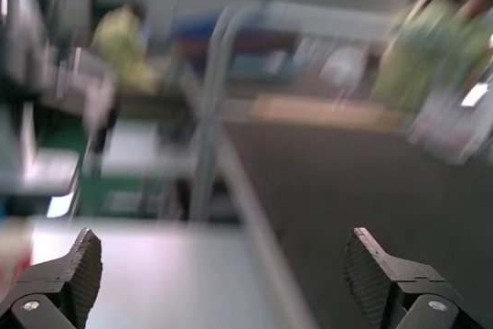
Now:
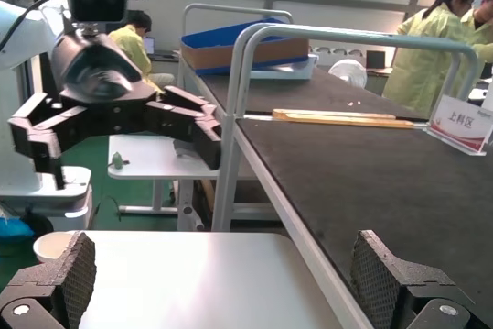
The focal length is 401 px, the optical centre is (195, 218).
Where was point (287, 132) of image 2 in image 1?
[268, 125]
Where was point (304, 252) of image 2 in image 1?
[261, 258]
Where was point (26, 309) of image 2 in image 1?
on the gripper
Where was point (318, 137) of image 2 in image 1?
[296, 134]
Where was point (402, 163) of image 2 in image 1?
[381, 164]
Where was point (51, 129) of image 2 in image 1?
moved
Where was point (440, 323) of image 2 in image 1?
on the gripper
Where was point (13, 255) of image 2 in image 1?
out of view
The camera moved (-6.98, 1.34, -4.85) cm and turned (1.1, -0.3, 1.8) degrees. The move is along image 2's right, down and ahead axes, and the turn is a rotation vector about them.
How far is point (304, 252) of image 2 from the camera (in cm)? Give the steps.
Match in image 1: (261, 258)
Lens distortion: small
Corrected for the turn = (261, 258) rotated by (-1.1, 0.3, -1.8) degrees = (265, 264)
Shift in x = 265 - 304 = -39 px
Pixels from centre = 265 - 195 = 70 px
Depth = (focal length · move right - pixels from centre · move ahead) / shift = (401 · (-6.98) - 70 · (-4.85)) / (-39) = (-2798.98 - (-339.5)) / (-39) = -2459.48 / (-39) = 63.1 cm
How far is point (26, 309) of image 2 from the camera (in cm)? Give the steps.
Match in image 1: it moves with the camera, so can't triangulate
Depth ≈ 10.1 cm
